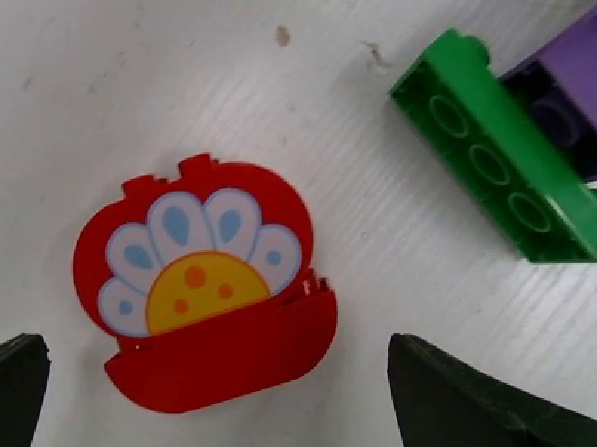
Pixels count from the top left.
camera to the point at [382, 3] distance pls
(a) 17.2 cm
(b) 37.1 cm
a
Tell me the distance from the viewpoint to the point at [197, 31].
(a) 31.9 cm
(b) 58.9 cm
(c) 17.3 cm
c
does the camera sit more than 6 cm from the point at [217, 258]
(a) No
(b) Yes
b
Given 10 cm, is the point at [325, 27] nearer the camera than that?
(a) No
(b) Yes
a
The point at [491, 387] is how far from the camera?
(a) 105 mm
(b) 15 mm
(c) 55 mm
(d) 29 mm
a
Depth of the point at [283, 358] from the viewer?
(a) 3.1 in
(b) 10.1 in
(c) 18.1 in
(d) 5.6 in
d
